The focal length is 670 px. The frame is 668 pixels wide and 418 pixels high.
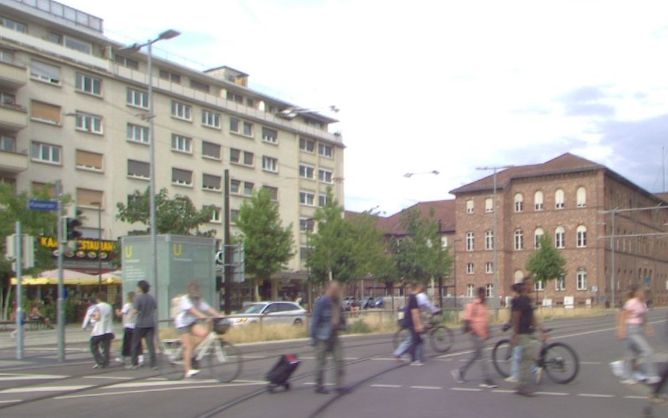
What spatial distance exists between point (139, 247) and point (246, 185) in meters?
33.4

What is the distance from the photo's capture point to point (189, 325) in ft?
41.7

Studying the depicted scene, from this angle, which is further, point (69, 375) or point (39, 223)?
point (39, 223)

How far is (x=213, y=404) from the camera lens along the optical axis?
31.9 ft

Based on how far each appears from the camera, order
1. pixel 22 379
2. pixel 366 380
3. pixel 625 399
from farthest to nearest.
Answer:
pixel 22 379 > pixel 366 380 > pixel 625 399

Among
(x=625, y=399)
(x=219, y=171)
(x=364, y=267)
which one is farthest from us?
(x=219, y=171)

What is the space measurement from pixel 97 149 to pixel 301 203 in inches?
909

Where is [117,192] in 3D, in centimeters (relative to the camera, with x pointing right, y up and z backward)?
(-1673, 99, -5523)

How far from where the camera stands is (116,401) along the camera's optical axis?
10.1 meters

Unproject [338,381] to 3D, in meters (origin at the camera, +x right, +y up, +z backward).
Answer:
(0.09, -2.68, -10.77)

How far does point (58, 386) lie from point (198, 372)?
2380mm

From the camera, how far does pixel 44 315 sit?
3554 cm

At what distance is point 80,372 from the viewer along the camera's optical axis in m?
14.4

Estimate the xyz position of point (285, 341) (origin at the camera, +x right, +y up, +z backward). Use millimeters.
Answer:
(-1596, -4281, -22537)

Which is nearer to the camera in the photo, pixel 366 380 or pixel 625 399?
pixel 625 399

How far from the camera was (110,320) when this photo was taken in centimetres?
1552

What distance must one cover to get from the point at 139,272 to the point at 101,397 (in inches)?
904

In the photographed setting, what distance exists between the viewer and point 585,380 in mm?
12315

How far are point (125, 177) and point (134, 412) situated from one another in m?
49.1

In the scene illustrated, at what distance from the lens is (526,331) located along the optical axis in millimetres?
10321

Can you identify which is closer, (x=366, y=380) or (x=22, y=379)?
(x=366, y=380)

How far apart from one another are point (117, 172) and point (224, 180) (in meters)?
11.0

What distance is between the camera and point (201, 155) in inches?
2449
